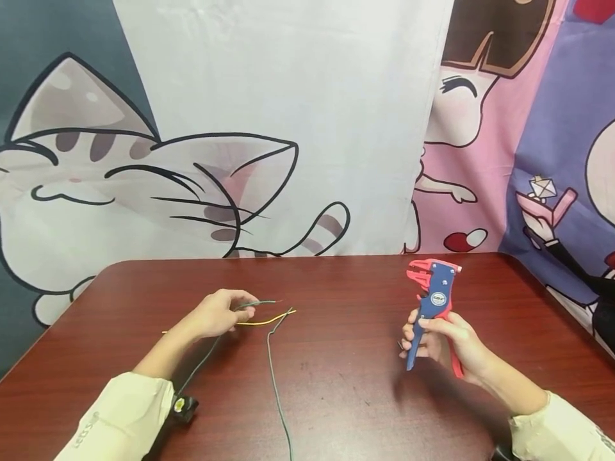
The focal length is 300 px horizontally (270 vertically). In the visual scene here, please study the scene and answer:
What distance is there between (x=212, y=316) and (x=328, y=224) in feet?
1.127

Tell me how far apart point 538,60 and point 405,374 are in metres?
0.646

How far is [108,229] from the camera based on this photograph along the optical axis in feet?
2.258

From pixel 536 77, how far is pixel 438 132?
19.9 centimetres

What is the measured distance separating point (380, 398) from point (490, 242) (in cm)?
53.6

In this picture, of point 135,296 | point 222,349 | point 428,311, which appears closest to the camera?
point 428,311

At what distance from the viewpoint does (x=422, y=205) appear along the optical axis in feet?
2.191

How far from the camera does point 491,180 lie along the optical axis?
614 millimetres

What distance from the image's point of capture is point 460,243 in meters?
0.729

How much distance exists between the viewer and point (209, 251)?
740 mm

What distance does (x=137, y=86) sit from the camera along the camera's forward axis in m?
0.530

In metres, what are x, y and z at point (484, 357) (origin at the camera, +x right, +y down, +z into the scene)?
(0.219, 0.175, 0.344)

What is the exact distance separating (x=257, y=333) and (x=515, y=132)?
66.4 cm

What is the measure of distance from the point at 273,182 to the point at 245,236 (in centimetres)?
17.3

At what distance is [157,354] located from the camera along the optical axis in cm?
40.1

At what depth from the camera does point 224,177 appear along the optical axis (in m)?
0.629

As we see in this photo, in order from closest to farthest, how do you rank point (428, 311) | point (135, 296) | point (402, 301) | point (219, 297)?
point (428, 311) < point (219, 297) < point (402, 301) < point (135, 296)

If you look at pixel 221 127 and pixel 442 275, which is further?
pixel 221 127

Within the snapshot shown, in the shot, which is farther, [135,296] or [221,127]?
[135,296]

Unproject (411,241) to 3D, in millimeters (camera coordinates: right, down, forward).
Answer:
(262, 30, 728)

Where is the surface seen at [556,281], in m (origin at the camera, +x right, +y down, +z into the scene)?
(0.541, 0.123, 0.584)

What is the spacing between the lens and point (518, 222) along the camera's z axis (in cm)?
65.3

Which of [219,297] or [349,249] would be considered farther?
[349,249]
